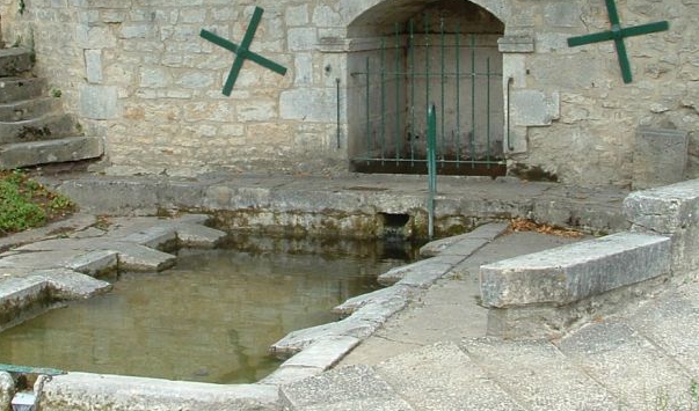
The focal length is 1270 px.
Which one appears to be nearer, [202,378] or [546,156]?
[202,378]

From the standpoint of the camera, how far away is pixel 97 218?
10.6 m

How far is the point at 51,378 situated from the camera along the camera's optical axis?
6.25m

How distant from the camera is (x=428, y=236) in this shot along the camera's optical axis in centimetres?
1003

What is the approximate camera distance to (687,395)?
579cm

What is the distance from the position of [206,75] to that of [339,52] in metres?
1.27

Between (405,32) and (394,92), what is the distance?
1.87 feet

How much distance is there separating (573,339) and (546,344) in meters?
0.15

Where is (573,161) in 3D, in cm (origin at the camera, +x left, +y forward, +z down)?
(-184, 1047, -36)

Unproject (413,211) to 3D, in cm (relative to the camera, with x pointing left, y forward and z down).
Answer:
(-51, 1011, 5)

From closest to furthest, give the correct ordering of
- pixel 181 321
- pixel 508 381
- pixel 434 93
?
pixel 508 381, pixel 181 321, pixel 434 93

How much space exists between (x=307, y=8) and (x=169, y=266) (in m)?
2.80

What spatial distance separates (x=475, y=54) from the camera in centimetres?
1229

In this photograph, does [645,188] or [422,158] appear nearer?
[645,188]

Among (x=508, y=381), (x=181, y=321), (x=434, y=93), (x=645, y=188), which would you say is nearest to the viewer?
(x=508, y=381)

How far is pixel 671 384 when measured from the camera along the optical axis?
232 inches

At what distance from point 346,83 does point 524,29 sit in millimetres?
1603

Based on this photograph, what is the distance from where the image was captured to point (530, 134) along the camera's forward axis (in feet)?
34.6

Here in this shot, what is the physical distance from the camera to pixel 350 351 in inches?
258

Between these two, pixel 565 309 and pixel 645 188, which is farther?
pixel 645 188

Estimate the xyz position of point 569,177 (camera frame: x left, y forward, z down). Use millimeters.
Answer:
(-1816, 10504, -230)

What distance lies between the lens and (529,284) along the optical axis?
622 cm

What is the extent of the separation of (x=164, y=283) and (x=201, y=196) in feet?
6.22
